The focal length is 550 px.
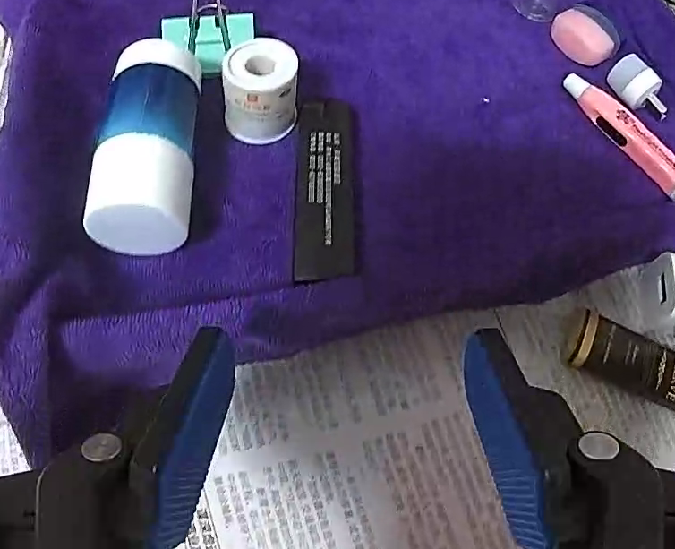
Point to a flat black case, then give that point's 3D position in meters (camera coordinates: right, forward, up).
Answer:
[326, 190], at (-0.004, 0.193, 0.030)

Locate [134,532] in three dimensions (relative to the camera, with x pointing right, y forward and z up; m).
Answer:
(-0.029, 0.069, -0.038)

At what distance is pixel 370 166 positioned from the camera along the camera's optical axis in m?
0.21

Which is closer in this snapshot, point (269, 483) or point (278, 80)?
point (269, 483)

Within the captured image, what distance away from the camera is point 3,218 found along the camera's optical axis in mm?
150

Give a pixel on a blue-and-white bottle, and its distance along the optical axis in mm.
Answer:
(144, 147), 166 mm

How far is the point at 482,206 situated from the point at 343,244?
0.207ft

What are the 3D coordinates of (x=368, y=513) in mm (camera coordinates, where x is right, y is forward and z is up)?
(9, 161, -75)

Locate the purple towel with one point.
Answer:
(431, 79)

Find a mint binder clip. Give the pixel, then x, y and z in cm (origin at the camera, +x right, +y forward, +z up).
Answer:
(208,21), at (-5.7, 21.4, 10.8)

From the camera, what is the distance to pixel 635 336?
18.5 centimetres

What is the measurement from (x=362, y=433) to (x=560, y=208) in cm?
12.1

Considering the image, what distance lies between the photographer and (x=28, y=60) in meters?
0.18

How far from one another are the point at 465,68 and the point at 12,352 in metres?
0.22

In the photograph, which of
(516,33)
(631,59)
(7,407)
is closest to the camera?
(7,407)

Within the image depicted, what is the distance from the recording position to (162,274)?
184mm

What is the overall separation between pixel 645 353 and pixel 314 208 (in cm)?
13.3

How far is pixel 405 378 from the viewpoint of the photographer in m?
0.18

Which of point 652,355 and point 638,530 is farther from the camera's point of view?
point 652,355

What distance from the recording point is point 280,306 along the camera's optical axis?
0.495ft

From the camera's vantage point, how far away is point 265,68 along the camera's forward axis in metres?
0.20

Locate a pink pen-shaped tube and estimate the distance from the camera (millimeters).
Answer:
(631,134), 221 millimeters
